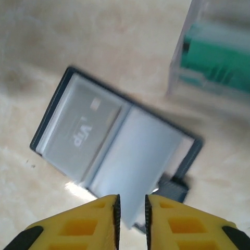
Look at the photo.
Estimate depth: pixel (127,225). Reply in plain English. Roughly 19.1 centimeters from the viewpoint.
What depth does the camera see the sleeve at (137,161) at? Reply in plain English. Depth: 18.9 centimeters.
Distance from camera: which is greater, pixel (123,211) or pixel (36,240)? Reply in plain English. That would be pixel (123,211).
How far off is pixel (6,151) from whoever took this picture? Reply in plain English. Approximately 25.0 centimeters.
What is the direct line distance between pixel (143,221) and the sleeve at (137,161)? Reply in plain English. Around 6.1 centimeters, point to point.
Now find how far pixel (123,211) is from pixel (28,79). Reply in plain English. ~18.3 centimeters
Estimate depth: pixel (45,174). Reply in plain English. 23.3 centimeters from the camera.
